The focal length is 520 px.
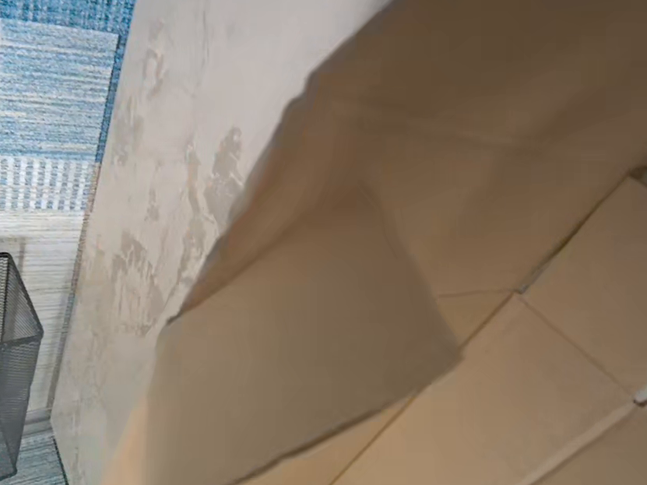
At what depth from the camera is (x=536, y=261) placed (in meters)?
0.218

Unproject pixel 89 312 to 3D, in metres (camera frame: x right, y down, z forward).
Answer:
(-0.277, 0.076, 0.586)

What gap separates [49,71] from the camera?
0.478m

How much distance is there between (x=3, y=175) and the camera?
50.8 centimetres

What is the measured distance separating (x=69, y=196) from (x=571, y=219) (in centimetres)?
51.9

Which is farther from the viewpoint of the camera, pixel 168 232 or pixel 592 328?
pixel 168 232

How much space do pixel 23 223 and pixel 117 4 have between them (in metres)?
0.249

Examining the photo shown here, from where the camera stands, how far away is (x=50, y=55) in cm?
46.9

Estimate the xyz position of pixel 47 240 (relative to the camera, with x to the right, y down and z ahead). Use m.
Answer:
(-0.335, -0.007, 0.592)

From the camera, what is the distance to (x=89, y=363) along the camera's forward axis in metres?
0.600

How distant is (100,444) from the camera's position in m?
0.598

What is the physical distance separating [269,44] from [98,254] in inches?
12.81

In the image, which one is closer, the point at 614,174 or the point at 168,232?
the point at 614,174

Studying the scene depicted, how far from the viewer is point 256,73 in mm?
342

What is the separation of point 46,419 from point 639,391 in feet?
2.773

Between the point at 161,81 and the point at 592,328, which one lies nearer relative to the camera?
the point at 592,328

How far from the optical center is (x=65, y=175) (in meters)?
0.553
